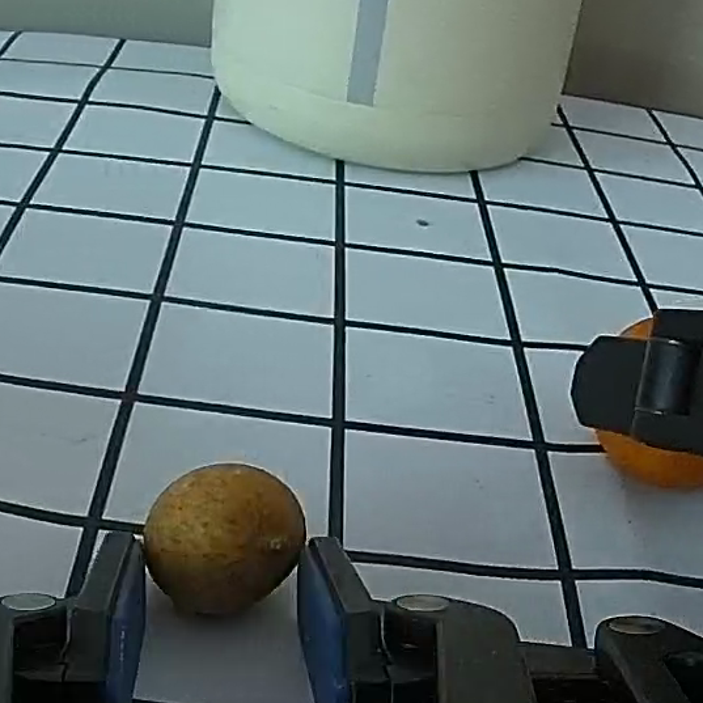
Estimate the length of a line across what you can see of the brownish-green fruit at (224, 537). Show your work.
Actual size ≈ 2.3 cm
Edge pixels: (180, 475), (266, 597)
Size in the image = √((266 − 180)² + (597 − 475)²) = 149 px
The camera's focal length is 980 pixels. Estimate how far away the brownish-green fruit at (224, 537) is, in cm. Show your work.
Distance = focal length × actual size ÷ size in the image = 980 × 2.3 ÷ 149 = 15.1 cm
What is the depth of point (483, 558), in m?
0.18
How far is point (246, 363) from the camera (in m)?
0.23
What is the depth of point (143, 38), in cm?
44.3
